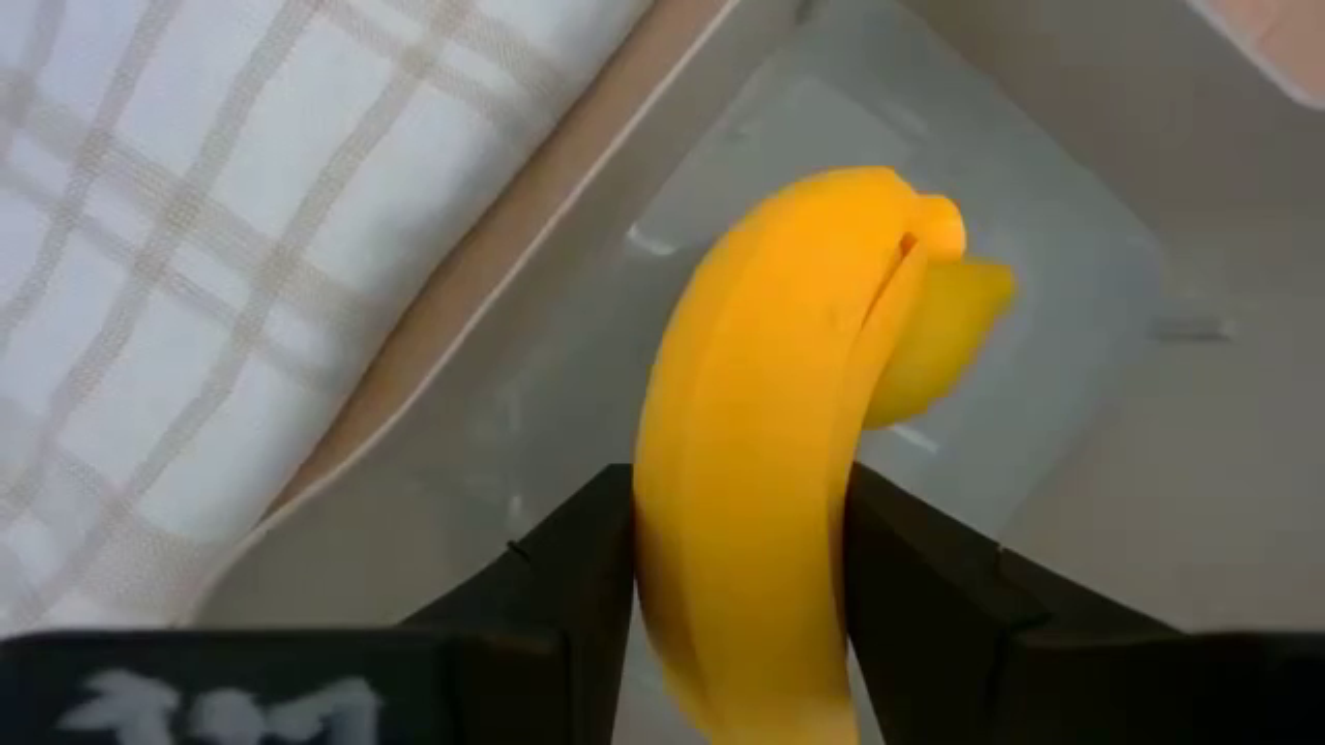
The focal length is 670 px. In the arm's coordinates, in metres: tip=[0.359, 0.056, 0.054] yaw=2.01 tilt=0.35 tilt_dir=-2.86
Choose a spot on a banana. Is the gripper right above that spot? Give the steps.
Banana: pixel (777, 423)
Going straight down, the gripper lands at: (730, 487)
Error right in the picture ≈ 0.001 m
Error up in the picture ≈ 0.013 m
Picture right, in the arm's axes = (cos(yaw), sin(yaw)) = (cos(2.01), sin(2.01)) = (-0.425, 0.905)
Picture up, in the arm's axes = (-sin(yaw), cos(yaw)) = (-0.905, -0.425)
Move = error right × picture right + error up × picture up = 0.001 × (-0.425, 0.905) + 0.013 × (-0.905, -0.425) = (-0.012, -0.005) m
Goal = tip + move = (0.359, 0.056) + (-0.012, -0.005) = (0.347, 0.051) m
Distance to move = √((-0.012)² + (-0.005)²) = 0.013 m
Lined up (within 0.02 m)? 0.013 < 0.02, so yes
